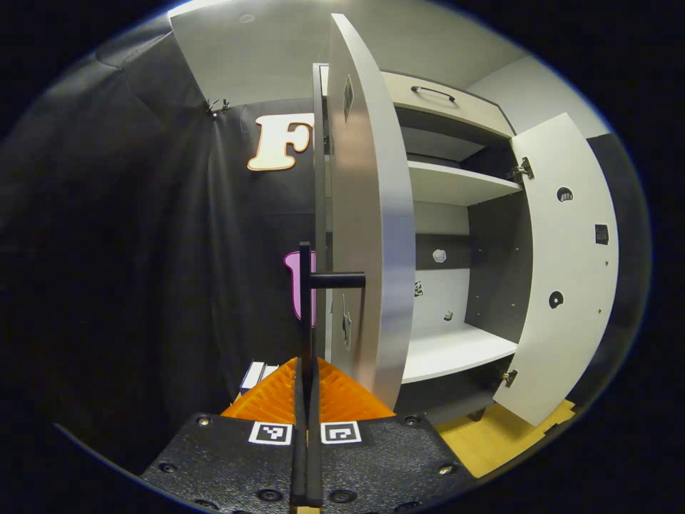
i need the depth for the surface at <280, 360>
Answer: 70.1 cm
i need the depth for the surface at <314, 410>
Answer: 7.6 cm
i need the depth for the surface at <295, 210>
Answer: 69.2 cm
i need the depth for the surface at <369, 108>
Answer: 8.9 cm
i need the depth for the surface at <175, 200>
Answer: 52.6 cm
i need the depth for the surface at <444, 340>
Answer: 53.0 cm
